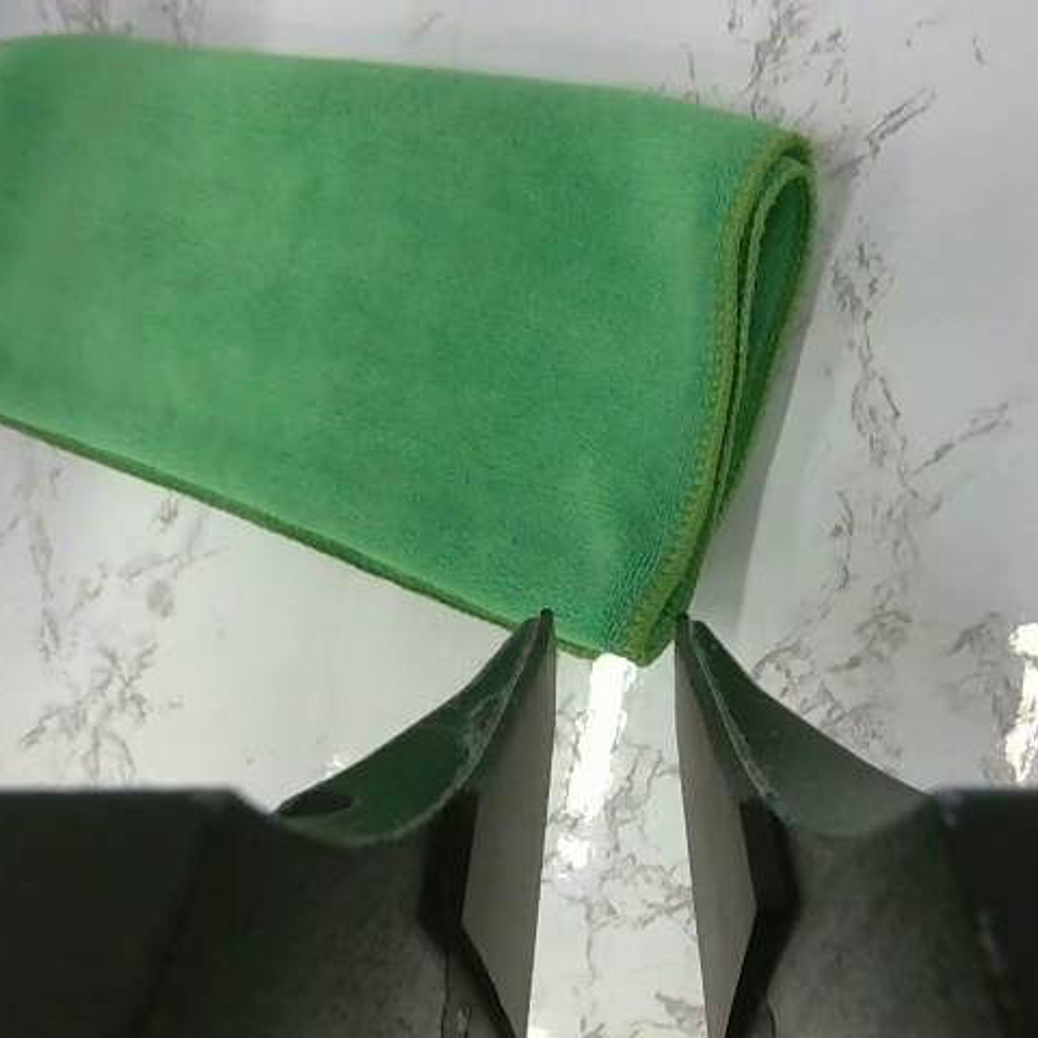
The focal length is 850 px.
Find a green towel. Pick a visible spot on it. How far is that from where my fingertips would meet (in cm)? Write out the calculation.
Where the fingertips would meet: pixel (612, 639), depth: about 14.9 cm
Green towel: pixel (446, 325), depth: about 23.7 cm
Forward = object depth - fingertip depth = 23.7 - 14.9 = 8.8 cm
Right of the fingertips: about -4.8 cm
Down from the fingertips: about -7.6 cm
Distance = sqrt(forward^2 + right^2 + down^2) = sqrt(8.8^2 + (-4.8)^2 + (-7.6)^2) = 12.6 cm
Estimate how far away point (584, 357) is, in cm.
22.0
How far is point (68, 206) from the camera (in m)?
0.288
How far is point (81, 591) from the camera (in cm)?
31.5
